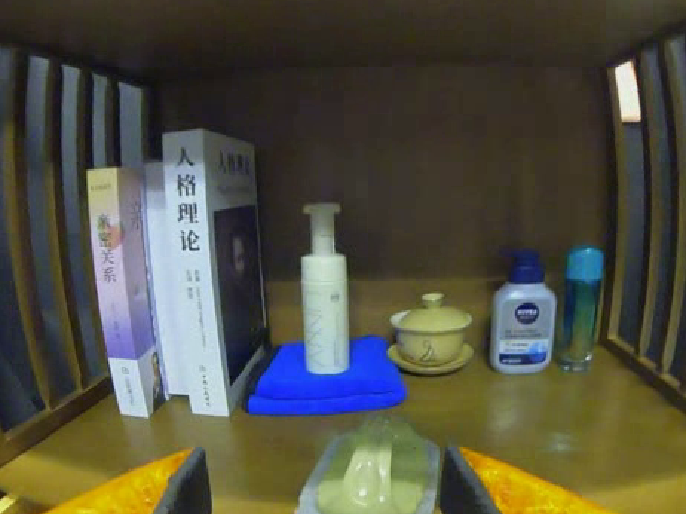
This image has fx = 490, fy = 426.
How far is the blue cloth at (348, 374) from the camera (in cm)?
43.4
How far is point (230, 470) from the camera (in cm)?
30.8
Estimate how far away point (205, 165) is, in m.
0.363
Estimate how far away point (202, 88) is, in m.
0.522
